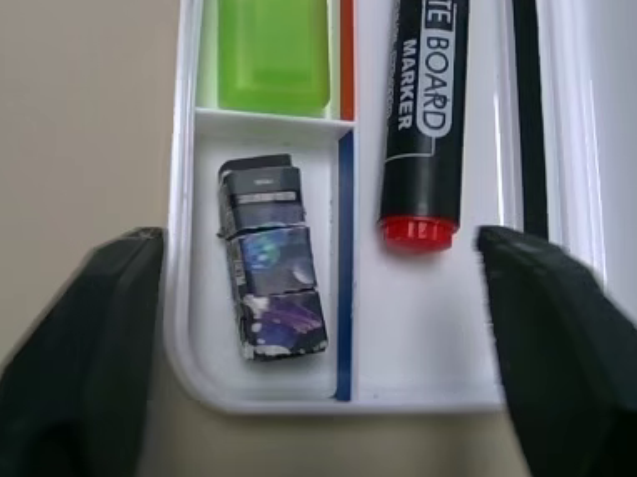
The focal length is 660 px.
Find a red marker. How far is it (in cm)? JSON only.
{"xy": [426, 84], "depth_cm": 15.0}
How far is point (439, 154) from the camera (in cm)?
14.6
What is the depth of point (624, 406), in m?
0.074
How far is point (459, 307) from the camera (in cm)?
15.2
